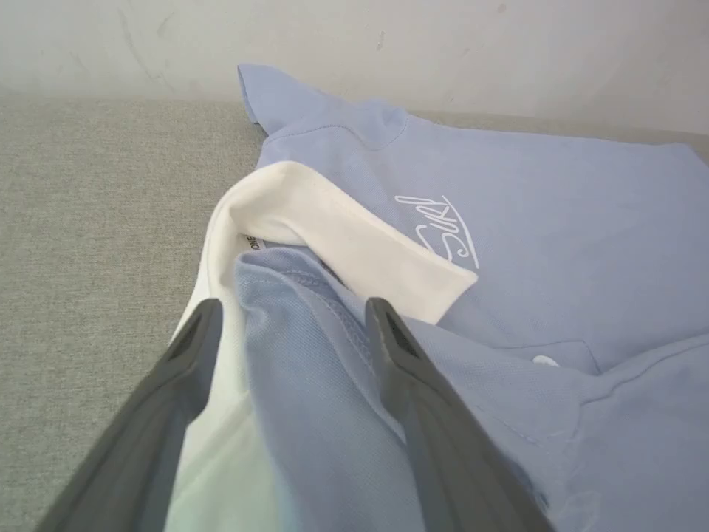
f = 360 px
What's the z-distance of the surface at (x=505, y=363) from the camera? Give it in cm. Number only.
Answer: 17.5
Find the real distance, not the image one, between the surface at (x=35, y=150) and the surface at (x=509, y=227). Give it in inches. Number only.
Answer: 12.6
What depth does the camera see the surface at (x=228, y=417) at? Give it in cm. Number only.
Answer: 13.6
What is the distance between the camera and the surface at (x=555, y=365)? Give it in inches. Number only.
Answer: 7.9
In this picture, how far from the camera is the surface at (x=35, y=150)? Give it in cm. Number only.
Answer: 21.3
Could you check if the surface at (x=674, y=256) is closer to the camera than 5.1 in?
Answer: No.
